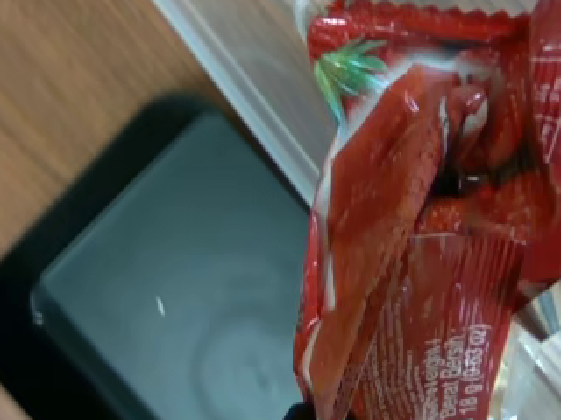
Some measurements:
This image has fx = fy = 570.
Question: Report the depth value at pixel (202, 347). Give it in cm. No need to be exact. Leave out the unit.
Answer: 31

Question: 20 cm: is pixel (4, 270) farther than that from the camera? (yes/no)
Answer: Yes

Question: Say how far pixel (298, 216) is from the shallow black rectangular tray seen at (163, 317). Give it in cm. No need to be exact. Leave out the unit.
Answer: 10

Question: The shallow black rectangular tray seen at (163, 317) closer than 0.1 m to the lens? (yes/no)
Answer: No

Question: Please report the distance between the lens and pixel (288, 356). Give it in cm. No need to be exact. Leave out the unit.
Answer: 30

